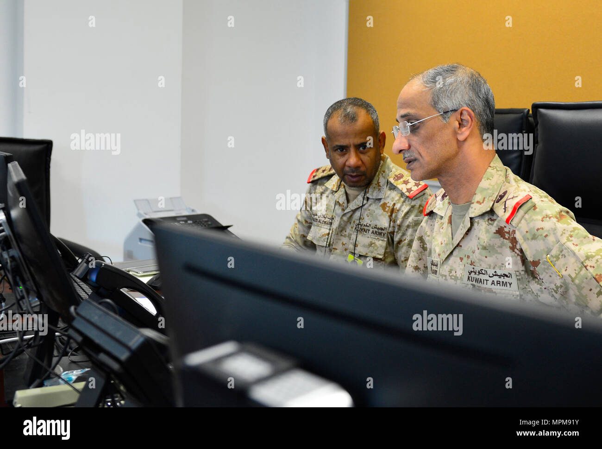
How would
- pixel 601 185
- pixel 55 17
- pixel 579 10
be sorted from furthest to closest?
pixel 55 17 → pixel 579 10 → pixel 601 185

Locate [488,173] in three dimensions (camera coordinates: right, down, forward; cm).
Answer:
(50, -13, 149)

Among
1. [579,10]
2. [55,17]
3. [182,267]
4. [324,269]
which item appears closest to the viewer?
[324,269]

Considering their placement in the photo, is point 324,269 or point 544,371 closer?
point 544,371

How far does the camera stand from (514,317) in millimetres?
395

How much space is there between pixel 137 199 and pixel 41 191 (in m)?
0.97

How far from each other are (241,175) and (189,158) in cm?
40

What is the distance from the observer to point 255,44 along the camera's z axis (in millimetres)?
4082

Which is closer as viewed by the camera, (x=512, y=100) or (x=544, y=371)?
(x=544, y=371)

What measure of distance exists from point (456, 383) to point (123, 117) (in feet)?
11.2

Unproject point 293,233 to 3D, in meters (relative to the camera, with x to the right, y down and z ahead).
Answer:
(-0.03, 0.04, 2.51)

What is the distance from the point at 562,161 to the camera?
1648 millimetres

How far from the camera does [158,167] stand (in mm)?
3689

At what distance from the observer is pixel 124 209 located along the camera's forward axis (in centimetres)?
364

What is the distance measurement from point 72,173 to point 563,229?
300 cm

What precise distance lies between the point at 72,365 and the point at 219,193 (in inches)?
113

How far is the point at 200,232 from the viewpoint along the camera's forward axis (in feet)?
1.90

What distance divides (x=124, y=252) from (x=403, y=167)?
5.98 ft

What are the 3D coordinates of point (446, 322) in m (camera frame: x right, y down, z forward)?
(0.11, 0.07, 0.43)

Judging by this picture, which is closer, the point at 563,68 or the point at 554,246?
the point at 554,246

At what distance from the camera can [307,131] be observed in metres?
4.33

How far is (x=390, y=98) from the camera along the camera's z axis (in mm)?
3734

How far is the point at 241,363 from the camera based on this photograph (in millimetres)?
550
